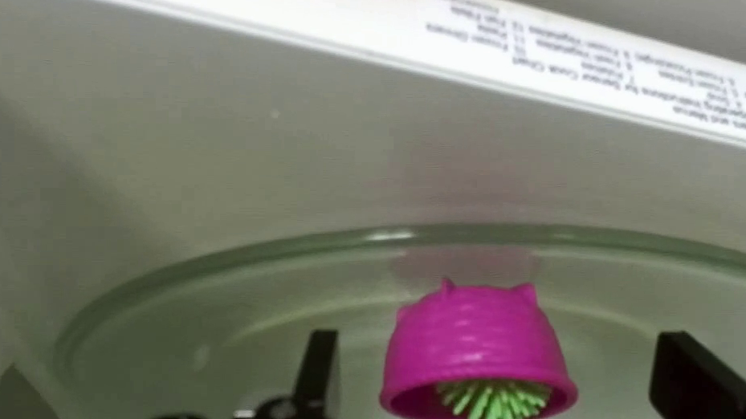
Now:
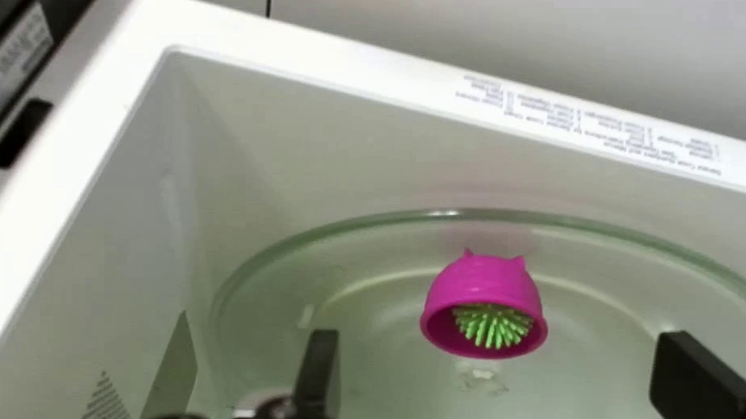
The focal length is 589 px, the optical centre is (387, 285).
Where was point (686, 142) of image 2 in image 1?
out of view
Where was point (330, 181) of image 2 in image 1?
[212, 180]
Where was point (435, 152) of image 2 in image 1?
[391, 130]
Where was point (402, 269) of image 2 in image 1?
[340, 300]
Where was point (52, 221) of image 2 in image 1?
out of view
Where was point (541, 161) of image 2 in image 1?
[568, 141]
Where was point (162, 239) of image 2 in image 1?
out of view
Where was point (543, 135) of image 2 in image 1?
[578, 98]
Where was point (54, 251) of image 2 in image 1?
out of view
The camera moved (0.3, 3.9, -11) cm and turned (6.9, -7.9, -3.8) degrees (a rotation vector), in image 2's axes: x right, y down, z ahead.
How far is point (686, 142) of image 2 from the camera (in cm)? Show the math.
Same point in image 1: out of view, so can't triangulate
Depth by eye ≈ 26.2 cm
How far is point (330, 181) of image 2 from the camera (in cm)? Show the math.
Same point in image 1: (212, 180)
Lens distortion: small
With the camera's turn undone = (212, 180) rotated by (-6.9, 7.9, 3.8) degrees = (304, 246)
Disparity in y = 246 − 181 = 65 px
Pixels from centre = 246 − 285 = -39 px
Depth = (focal length × move down − pixels from centre × move ahead) ÷ disparity = (589 × 3.9 − (-39) × (-11)) ÷ 65 = (2297.1 − 429) ÷ 65 = 1868.1 ÷ 65 = 28.7 cm
